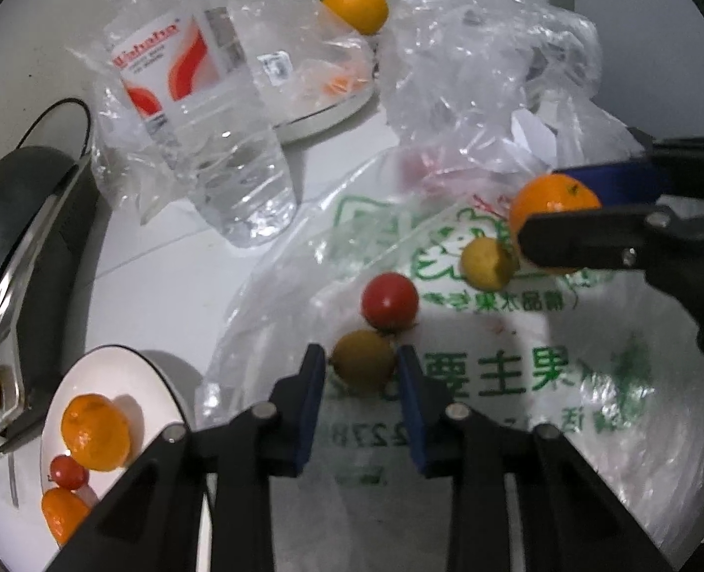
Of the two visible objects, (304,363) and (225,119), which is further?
(225,119)

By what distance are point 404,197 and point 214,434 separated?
13.7 cm

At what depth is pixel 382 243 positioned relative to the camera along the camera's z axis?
157 millimetres

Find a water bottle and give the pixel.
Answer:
(202, 108)

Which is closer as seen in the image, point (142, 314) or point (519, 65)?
point (519, 65)

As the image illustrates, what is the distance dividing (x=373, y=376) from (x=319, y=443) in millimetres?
40

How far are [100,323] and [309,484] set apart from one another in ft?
0.73

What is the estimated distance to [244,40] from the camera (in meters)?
0.18

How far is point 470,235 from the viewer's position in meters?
0.16

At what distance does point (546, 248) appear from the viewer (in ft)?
0.26

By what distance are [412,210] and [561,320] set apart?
0.322ft

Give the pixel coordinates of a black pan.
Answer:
(10,218)

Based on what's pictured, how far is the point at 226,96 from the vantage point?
0.386 feet

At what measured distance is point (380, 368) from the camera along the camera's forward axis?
11.6cm

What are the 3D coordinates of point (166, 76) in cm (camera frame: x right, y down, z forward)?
(-8.6, -9.5, 9.4)

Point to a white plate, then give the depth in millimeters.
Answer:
[109,372], 133 millimeters

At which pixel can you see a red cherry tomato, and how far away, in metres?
(389,300), 0.125 metres

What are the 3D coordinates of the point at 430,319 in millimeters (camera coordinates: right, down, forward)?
(38, 16, 142)

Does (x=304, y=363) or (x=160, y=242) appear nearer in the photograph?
(x=304, y=363)

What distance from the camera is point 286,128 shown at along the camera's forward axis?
223 millimetres

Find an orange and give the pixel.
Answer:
[355,5]

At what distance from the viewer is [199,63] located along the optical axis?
0.10 meters

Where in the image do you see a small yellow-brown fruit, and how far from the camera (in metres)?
(363, 361), 0.115 metres
